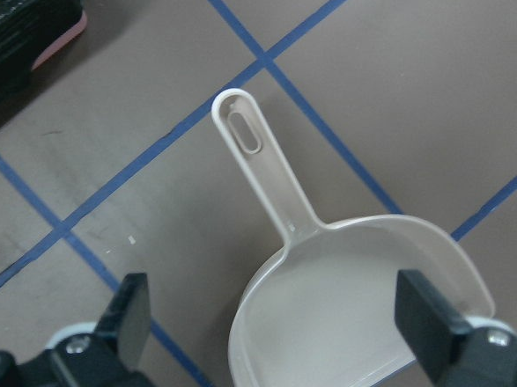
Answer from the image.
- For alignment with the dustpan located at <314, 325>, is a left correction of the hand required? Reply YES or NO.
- NO.
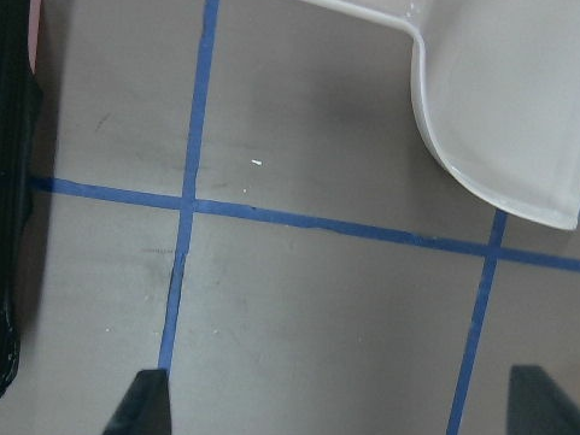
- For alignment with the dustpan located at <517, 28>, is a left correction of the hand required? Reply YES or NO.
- NO.
